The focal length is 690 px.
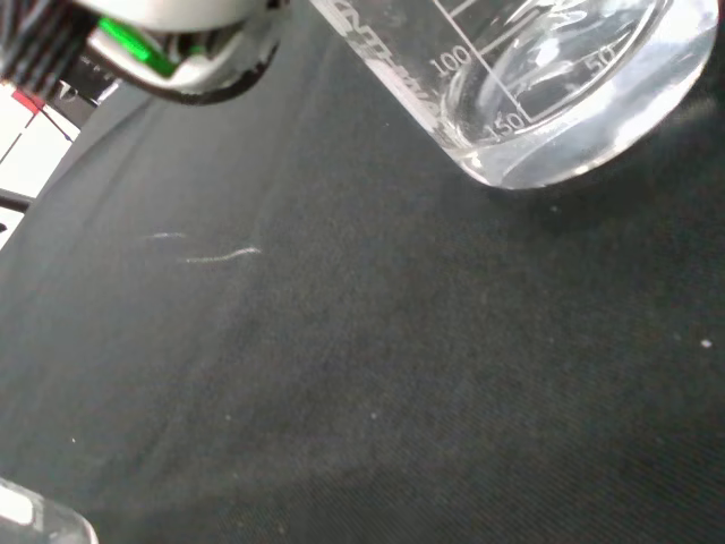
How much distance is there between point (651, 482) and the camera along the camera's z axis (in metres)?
0.10

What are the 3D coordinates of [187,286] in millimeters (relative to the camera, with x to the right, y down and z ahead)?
(-70, 5, 271)

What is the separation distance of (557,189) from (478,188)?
0.03 metres

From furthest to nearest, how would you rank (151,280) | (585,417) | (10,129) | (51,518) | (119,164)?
1. (10,129)
2. (119,164)
3. (151,280)
4. (51,518)
5. (585,417)

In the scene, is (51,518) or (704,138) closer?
(704,138)

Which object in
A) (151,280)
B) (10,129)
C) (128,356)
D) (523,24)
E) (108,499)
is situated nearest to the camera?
(523,24)

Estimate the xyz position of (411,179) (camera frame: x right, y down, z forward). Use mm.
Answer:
(13, -27, 199)

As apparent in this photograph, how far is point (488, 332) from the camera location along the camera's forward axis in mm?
141

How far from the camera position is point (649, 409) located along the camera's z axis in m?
0.11

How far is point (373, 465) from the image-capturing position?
142mm

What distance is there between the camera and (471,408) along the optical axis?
0.13 metres

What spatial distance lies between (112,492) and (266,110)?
19.2 centimetres

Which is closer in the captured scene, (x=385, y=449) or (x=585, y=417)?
(x=585, y=417)

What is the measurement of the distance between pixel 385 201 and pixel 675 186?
0.09m

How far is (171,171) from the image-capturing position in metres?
0.39

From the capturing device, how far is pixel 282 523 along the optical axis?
5.92 inches

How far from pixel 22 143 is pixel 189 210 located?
4682 millimetres

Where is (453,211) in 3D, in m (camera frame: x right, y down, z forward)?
(0.022, -0.016, 0.174)

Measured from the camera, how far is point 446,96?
148mm

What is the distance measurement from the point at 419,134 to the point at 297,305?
0.211ft

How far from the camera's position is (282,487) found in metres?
0.16

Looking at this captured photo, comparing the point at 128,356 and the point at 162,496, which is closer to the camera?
the point at 162,496

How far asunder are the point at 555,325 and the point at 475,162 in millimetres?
48
